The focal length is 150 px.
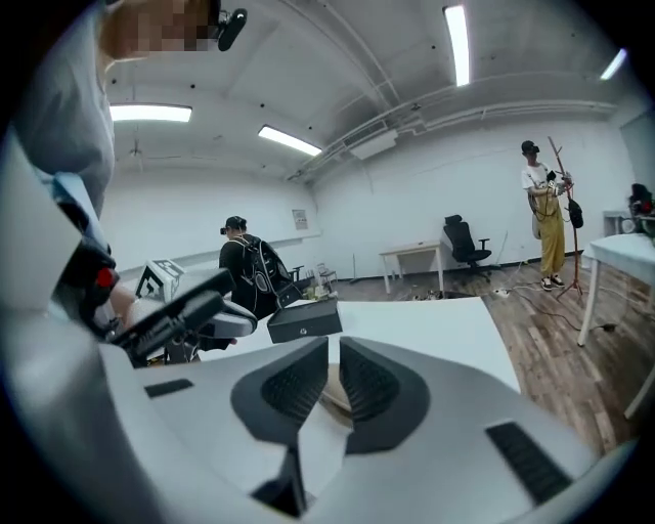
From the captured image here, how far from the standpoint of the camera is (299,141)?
214.2 centimetres

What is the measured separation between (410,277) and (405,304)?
9.999 feet

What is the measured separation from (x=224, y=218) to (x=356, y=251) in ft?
10.48

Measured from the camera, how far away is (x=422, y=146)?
2.55 metres

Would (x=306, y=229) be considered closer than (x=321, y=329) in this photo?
No

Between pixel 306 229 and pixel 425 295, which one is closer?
pixel 425 295

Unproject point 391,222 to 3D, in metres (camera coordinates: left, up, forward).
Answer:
(-1.366, 0.867, 3.387)

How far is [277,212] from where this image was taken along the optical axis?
11.839ft

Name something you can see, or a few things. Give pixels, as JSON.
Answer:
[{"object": "case", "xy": [334, 398]}]

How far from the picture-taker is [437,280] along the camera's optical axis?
102.87 inches

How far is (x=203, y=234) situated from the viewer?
2.35 metres

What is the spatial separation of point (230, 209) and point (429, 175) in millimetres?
4127

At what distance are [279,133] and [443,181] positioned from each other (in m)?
3.09

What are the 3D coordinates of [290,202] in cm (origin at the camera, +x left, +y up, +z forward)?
(112.0, 154.9, 390.4)

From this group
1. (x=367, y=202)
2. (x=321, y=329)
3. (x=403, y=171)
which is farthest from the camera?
(x=367, y=202)

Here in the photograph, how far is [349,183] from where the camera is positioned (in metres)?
3.76

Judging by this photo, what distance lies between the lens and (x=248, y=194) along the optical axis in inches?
119.20

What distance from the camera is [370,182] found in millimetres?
3433
